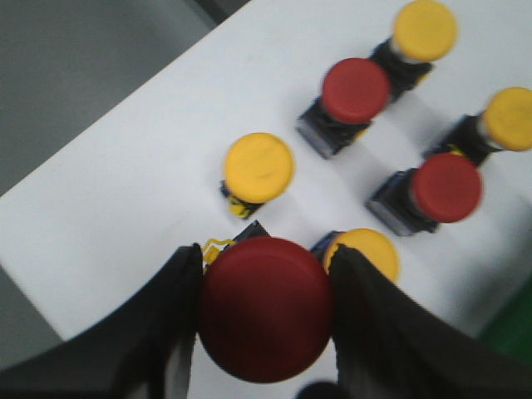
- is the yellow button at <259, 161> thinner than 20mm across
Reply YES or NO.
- NO
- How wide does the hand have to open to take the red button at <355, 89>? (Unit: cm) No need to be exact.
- 4cm
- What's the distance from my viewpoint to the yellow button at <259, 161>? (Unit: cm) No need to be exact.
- 21cm
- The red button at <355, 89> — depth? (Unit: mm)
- 226mm
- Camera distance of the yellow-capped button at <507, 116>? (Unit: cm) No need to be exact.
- 23cm
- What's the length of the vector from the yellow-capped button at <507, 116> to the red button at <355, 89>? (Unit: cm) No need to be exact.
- 9cm
